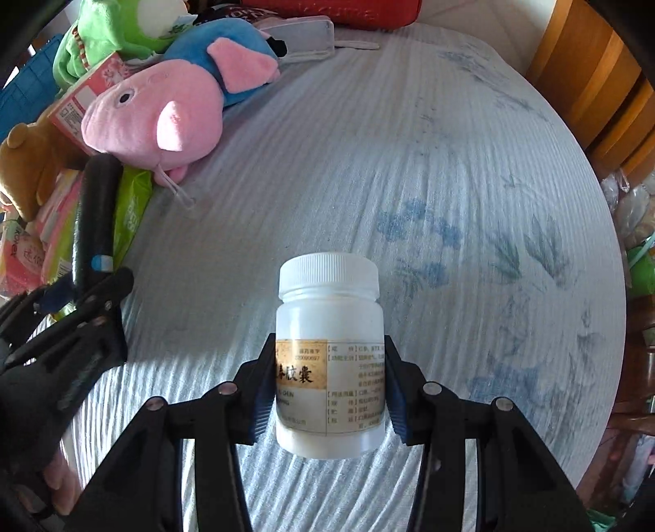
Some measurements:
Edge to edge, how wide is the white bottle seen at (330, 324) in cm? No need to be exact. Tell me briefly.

Looks like 4 centimetres.

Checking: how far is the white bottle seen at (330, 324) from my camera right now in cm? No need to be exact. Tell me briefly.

8 centimetres from the camera.

